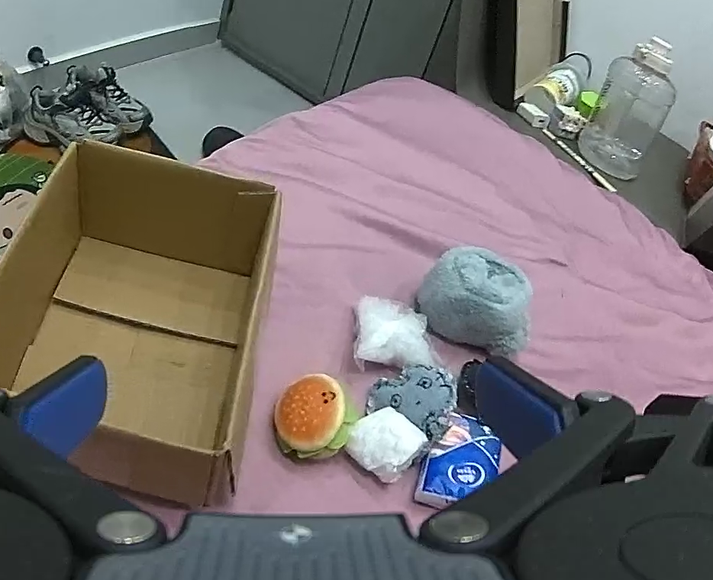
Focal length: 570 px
Give a pixel on a burger plush, and its distance along the optical axis in centimeters. <310, 413>, 35.3 cm
At what distance from the camera does the fluffy grey-blue ball at <476, 301> appear? (Unit: centimeters) Tell me briefly. Roughly 42.2 cm from the viewpoint.
Which of the two, the spot at pixel <529, 247> or the white wad at <385, 442>, is further from the camera? Tell me briefly. The spot at pixel <529, 247> is further.
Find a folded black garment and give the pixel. I don't see a folded black garment.
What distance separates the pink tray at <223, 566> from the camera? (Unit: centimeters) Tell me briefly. I can't spot any pink tray.
Report the depth value at the blue tissue pack. (Unit: centimeters) Tell me briefly. It's roughly 35.9 cm from the lens.
